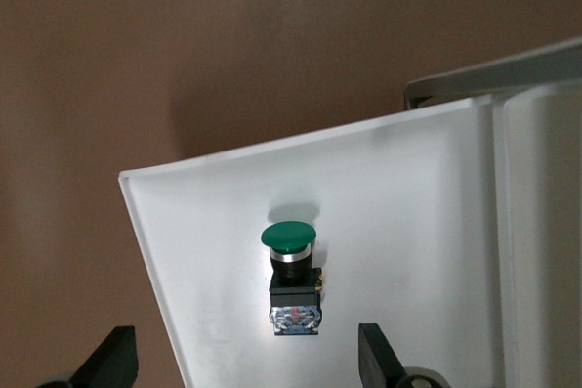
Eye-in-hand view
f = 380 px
how far forward along the gripper's axis is the button located at 293,285 relative to the finger tips
104 millimeters

quick check: the button located at 293,285 left or right of the tool tip
right

